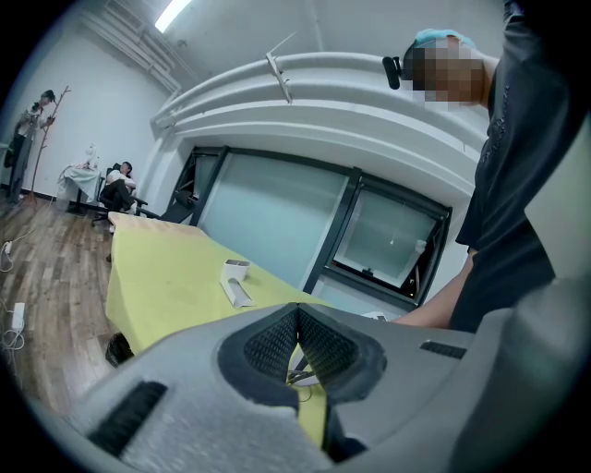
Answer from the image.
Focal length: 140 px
Say the depth of the spot at pixel <295, 121>.
a. 1.81 m b. 0.61 m c. 0.36 m d. 1.06 m
d.
Could you figure out which of the spot at pixel <337, 184> and the spot at pixel <241, 192> is farther away?
a. the spot at pixel <337, 184> b. the spot at pixel <241, 192>
b.
Could you check which is nearer to the camera, the spot at pixel <268, 158> or the spot at pixel <189, 325>?
a. the spot at pixel <268, 158> b. the spot at pixel <189, 325>
b.
